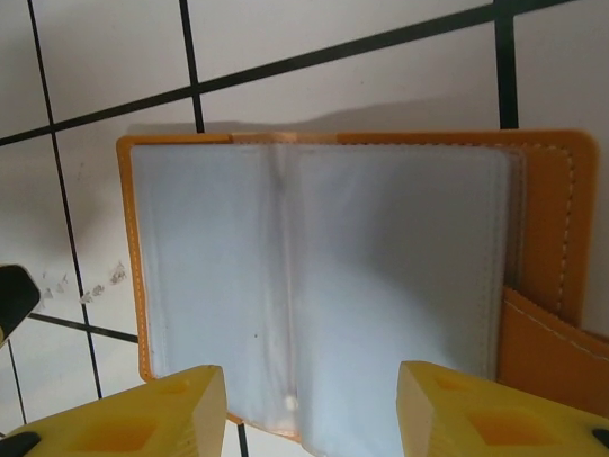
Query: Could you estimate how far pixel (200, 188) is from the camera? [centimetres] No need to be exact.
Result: 15 centimetres
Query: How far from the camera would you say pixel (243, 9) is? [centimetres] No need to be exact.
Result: 14 centimetres
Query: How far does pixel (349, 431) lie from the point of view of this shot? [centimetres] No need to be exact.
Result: 13 centimetres
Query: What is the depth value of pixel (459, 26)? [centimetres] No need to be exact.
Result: 10 centimetres
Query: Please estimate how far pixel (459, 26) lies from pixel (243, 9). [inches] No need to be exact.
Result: 3 inches
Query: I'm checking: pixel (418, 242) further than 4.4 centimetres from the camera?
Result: Yes
